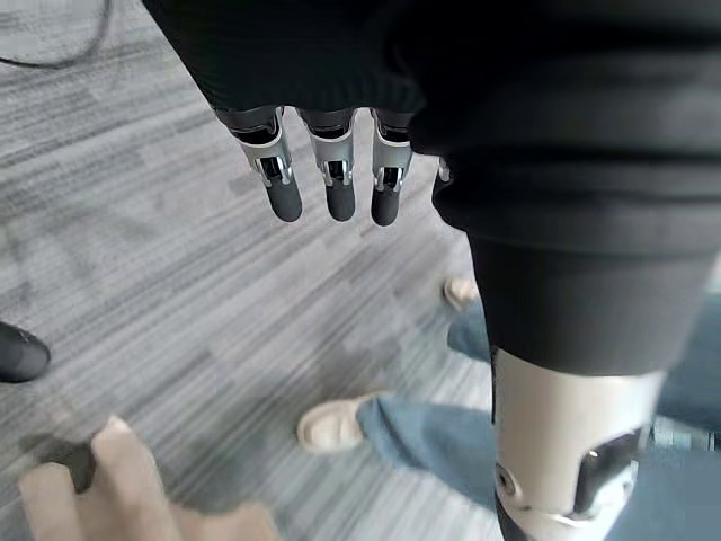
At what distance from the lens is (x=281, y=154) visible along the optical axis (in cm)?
14.5

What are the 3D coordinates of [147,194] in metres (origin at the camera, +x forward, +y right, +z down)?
(0.567, -0.370, -0.144)

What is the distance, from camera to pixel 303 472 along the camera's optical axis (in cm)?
67.2

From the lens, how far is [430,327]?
0.953 m

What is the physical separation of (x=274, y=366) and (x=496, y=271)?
2.130ft

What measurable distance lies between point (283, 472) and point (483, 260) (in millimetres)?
708

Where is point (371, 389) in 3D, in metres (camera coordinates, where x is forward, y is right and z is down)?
(0.794, 0.003, 0.252)

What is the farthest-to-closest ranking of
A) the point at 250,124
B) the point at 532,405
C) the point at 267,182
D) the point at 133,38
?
1. the point at 133,38
2. the point at 267,182
3. the point at 250,124
4. the point at 532,405

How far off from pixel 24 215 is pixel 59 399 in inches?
10.21

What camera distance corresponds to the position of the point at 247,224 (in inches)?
25.97

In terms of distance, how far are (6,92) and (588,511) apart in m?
0.758

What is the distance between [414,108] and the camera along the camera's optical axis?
0.256 ft

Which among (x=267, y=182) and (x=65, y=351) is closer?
(x=267, y=182)

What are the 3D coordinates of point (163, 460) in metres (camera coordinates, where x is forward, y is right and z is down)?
(0.534, -0.322, 0.280)

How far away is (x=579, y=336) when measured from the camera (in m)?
0.063

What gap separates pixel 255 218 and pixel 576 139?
681 millimetres

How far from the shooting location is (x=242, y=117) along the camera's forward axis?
10.7cm

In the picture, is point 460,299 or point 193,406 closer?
point 193,406

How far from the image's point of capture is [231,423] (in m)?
0.595

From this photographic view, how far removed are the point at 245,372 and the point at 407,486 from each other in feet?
1.671

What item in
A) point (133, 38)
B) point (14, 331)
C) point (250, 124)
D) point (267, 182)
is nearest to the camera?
point (250, 124)

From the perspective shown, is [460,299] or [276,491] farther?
[460,299]

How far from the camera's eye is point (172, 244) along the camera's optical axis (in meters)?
0.578
